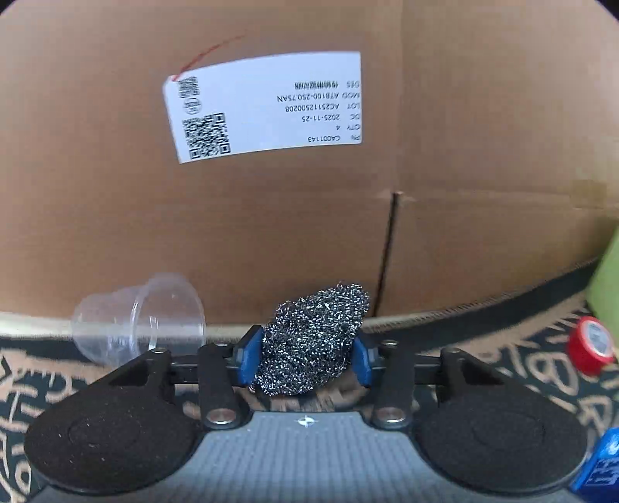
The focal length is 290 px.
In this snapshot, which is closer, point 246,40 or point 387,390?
point 387,390

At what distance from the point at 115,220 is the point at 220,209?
0.058 metres

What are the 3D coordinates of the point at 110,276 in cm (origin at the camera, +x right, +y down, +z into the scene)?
(-11.5, 1.2, 14.2)

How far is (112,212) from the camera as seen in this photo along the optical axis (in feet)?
0.393

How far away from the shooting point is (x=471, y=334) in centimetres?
16.6

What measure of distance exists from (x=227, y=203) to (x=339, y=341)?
81 millimetres

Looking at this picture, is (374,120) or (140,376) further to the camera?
(374,120)

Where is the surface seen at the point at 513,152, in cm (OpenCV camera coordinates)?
(11.8, -5.9, 12.2)

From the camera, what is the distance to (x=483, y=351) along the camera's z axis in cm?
15.3

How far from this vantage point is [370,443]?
49mm

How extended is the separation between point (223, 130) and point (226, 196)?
0.031 meters

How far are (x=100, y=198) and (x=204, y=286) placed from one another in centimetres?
7.6

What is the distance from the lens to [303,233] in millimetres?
142

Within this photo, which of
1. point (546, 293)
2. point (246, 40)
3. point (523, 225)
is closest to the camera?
point (246, 40)

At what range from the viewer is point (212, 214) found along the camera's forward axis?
5.09 inches

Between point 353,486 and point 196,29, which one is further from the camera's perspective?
point 196,29

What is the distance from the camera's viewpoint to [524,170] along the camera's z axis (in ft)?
0.426

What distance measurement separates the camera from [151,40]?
7.7 centimetres

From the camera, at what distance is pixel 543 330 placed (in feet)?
0.513

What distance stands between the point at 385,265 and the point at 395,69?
0.349ft

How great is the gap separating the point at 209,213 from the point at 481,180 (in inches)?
5.63

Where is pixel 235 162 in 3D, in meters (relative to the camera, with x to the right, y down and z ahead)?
(-0.030, -0.040, 0.116)

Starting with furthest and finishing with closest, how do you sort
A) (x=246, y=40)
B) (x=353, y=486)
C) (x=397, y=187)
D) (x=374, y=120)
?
(x=397, y=187)
(x=374, y=120)
(x=246, y=40)
(x=353, y=486)
